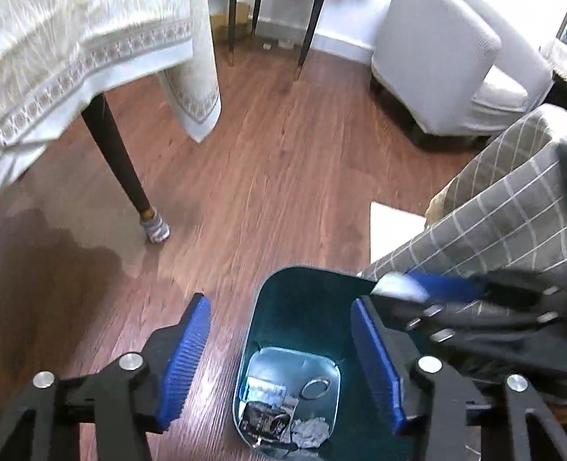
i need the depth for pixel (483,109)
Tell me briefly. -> The range from the camera to pixel (483,109) is 91.3 centimeters.
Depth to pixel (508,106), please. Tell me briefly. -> The distance from the camera to pixel (508,106) is 96.0 centimeters.
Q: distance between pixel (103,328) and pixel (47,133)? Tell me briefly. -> The real-world distance between pixel (103,328) and pixel (47,133) is approximately 46.0 centimeters.
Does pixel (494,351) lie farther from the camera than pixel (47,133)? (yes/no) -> No
